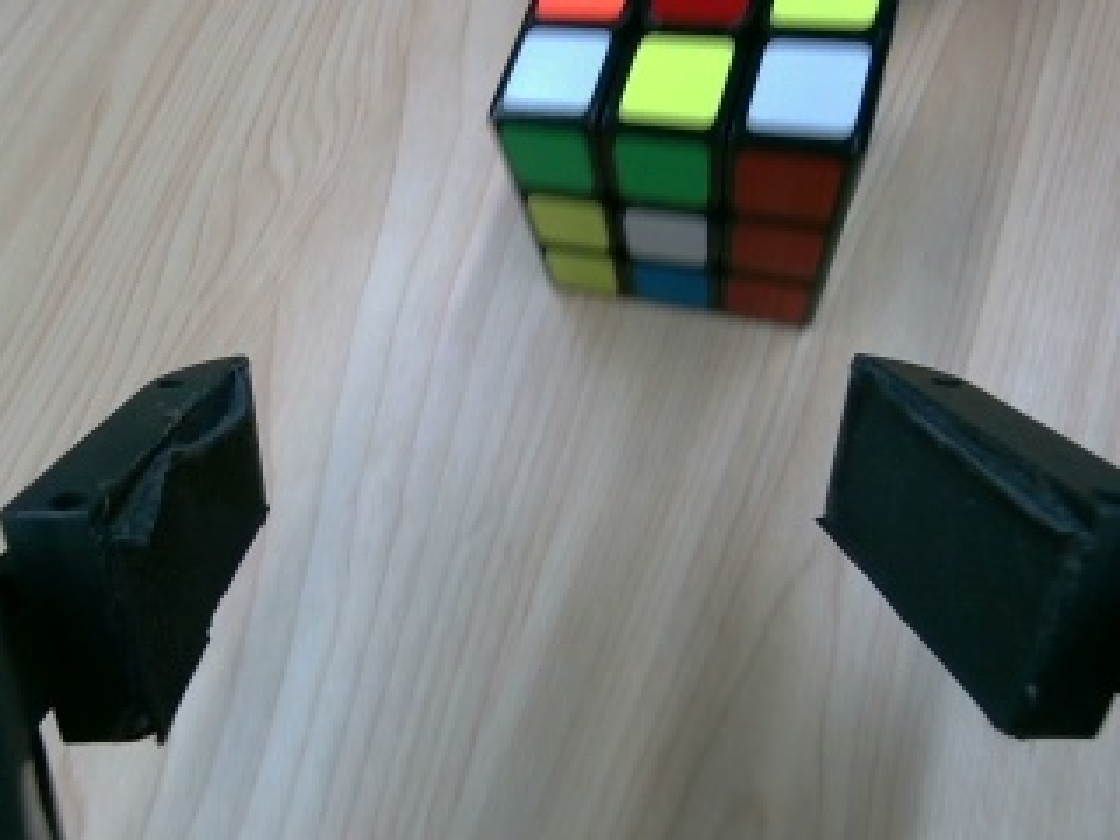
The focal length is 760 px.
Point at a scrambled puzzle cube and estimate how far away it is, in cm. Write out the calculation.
Pixel: (680, 113)
Endpoints: (491, 109), (855, 164)
Apparent size = sqrt((855 - 491)^2 + (164 - 109)^2) = 368 px
Actual size: about 5.6 cm
Distance = focal length * actual size / apparent size = 760 * 5.6 / 368 = 11.6 cm
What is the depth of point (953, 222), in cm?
15.2
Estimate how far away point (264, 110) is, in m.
0.213
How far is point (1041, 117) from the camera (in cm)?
15.5
